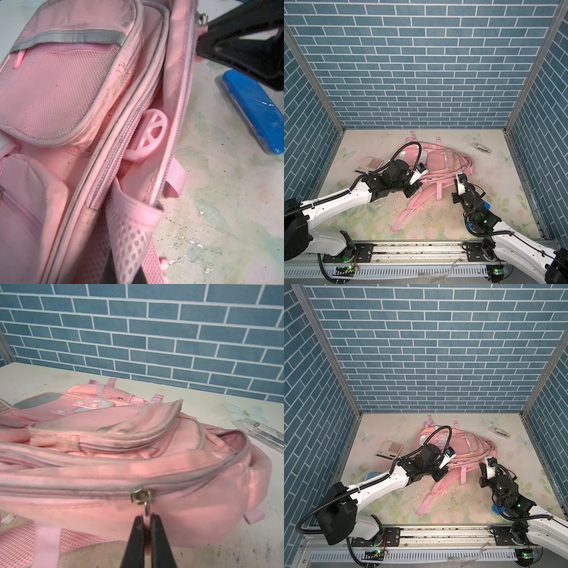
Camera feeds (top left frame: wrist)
<question>If I'm looking through this camera, how far away is the blue case at (259, 112)? Roughly is fine. Answer in a sentence.</question>
<answer>Measured from the camera, the blue case at (259, 112) is 0.27 m away.</answer>
<question>Sanity check: how long is the pink spoked disc at (149, 135) really? Roughly is fine. Answer in a sentence.</question>
<answer>Based on the photo, the length of the pink spoked disc at (149, 135) is estimated at 0.03 m.</answer>
<question>Estimate how far the blue case at (259, 112) lies from the bag at (56, 99) in the physical scene. Roughly is fine. Answer in a sentence.</question>
<answer>The distance separating the bag at (56, 99) and the blue case at (259, 112) is roughly 0.31 m.</answer>
